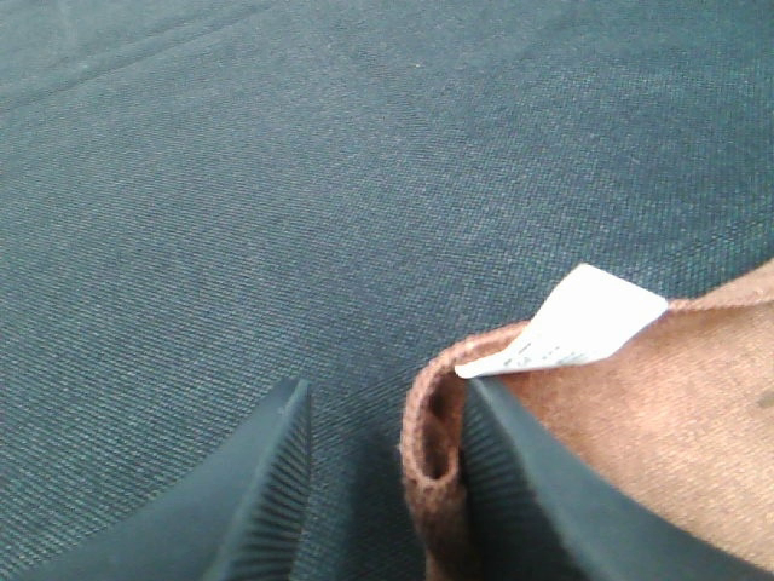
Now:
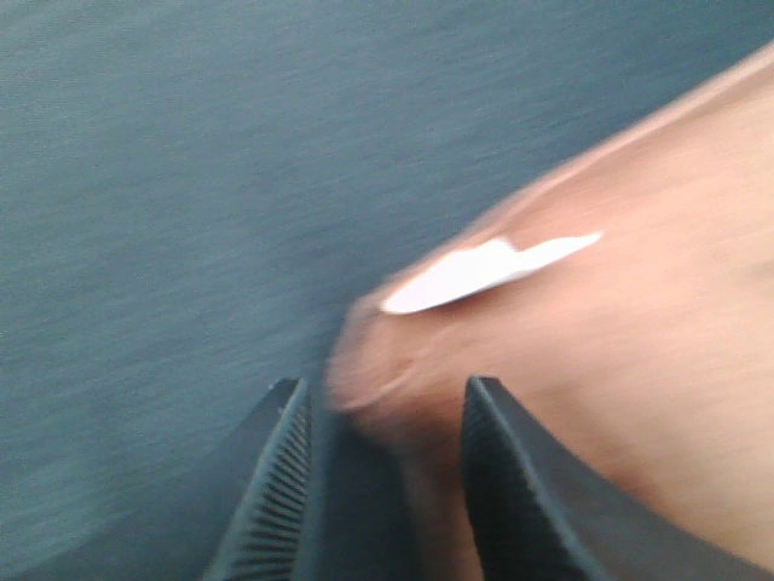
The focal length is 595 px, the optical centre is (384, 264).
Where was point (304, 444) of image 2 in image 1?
on the gripper
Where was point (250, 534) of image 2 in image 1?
on the gripper
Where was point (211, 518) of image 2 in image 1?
on the gripper
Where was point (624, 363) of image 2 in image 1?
hidden
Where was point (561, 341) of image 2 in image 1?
hidden
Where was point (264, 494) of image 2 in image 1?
on the gripper
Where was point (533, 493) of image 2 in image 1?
on the gripper
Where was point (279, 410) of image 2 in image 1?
on the gripper
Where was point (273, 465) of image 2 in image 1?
on the gripper
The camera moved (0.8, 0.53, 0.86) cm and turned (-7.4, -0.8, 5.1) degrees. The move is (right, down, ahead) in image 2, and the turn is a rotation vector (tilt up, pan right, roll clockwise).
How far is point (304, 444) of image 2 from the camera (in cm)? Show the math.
Match in image 1: it moves with the camera, so can't triangulate
Depth by eye ≈ 11.2 cm
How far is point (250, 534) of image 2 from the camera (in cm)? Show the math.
Match in image 1: it moves with the camera, so can't triangulate
Depth by eye ≈ 7.3 cm
